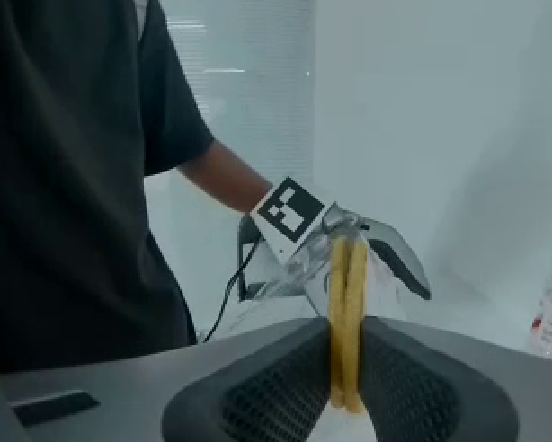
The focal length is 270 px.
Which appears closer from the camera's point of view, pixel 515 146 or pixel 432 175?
pixel 515 146

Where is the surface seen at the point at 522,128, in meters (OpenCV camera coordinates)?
(0.434, -0.159, 0.336)

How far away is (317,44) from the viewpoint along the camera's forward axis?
1.163 meters

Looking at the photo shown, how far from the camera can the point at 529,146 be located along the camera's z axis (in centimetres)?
32.7

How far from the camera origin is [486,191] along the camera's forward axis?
17.90 inches

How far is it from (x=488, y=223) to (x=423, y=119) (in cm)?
33.4

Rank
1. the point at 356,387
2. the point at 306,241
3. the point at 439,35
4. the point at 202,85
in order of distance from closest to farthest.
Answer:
the point at 356,387 → the point at 306,241 → the point at 439,35 → the point at 202,85

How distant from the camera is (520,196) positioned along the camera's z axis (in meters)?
0.368

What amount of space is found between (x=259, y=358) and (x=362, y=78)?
41.32 inches

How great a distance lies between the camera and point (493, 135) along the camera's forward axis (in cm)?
41.0

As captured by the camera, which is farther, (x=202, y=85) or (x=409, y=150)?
(x=202, y=85)

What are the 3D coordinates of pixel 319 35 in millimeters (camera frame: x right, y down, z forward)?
(173, -921, 1151)

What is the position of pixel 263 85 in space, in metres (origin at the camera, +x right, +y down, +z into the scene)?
(-0.083, -0.646, 1.228)

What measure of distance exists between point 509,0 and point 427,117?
355 millimetres

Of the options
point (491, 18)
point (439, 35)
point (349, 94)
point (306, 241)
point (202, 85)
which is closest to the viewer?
point (306, 241)

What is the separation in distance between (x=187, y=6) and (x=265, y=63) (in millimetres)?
502

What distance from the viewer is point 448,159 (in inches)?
21.91

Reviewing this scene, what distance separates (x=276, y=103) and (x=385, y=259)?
1154 mm

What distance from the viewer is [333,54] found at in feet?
3.528

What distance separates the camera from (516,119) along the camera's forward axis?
344 mm

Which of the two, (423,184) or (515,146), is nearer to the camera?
(515,146)

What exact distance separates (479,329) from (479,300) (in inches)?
3.91

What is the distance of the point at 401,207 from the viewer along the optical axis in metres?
0.776
